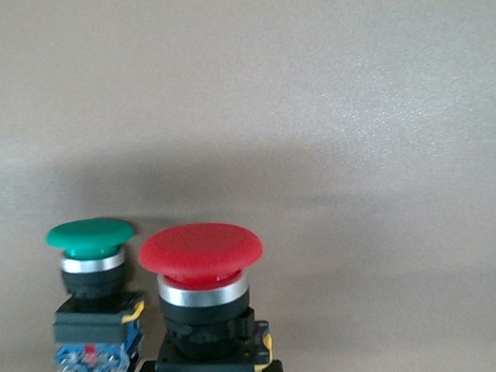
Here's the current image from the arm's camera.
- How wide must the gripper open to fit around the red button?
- 39 millimetres
